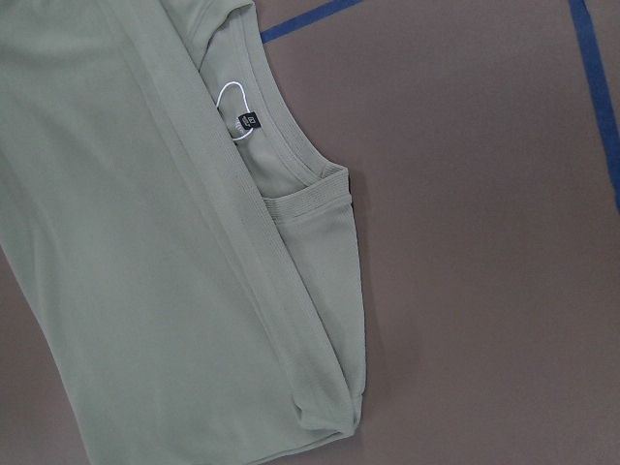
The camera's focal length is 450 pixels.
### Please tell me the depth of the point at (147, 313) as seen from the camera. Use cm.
Roughly 41.3 centimetres.

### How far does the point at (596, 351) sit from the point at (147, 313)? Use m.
Roughly 0.356 metres.

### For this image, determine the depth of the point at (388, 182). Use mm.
Roughly 329 millimetres.

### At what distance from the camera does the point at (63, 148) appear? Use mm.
Roughly 450 millimetres.

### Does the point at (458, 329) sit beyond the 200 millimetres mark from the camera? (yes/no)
Yes.

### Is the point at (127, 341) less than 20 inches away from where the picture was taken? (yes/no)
Yes.

